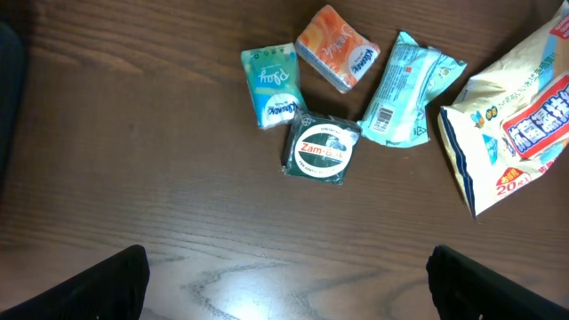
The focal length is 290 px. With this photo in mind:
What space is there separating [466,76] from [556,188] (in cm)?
18.2

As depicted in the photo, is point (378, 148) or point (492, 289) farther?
point (378, 148)

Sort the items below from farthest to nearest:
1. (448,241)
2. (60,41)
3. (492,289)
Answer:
(448,241) > (60,41) > (492,289)

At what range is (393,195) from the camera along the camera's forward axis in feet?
1.068

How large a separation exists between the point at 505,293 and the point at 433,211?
298 mm

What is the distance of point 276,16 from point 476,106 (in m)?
0.228

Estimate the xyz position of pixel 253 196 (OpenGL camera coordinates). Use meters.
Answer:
(-0.035, -0.038, -0.306)

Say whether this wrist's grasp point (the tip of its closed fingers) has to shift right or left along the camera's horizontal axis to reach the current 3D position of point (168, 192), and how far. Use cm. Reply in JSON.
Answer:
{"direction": "left", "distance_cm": 12.0}

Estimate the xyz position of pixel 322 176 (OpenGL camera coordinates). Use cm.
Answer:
(3.5, -1.6, -28.6)

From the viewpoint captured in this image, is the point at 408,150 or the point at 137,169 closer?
the point at 137,169

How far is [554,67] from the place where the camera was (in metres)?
0.287

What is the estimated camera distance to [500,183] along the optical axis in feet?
0.997

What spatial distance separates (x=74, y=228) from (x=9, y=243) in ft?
0.191

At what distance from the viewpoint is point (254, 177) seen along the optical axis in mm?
306

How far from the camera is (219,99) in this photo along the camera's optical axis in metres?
0.301

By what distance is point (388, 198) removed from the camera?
1.065ft

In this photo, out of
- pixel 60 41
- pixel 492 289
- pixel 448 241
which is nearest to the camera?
pixel 492 289

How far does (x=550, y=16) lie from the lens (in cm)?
35.1

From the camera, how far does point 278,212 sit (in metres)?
0.309

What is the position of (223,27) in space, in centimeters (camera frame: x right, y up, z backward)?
(-6.6, 14.0, -30.1)

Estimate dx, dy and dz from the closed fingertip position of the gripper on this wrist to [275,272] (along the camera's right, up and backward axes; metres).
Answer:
(-0.012, -0.086, -0.214)

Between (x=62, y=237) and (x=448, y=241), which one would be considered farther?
(x=448, y=241)

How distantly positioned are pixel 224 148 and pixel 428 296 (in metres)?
0.286

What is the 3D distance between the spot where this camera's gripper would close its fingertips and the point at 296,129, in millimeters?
188

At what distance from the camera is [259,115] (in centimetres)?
27.8

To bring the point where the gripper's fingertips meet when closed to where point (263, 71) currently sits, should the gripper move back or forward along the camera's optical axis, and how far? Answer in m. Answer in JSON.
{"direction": "forward", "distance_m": 0.176}

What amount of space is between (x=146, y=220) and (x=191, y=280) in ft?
0.255
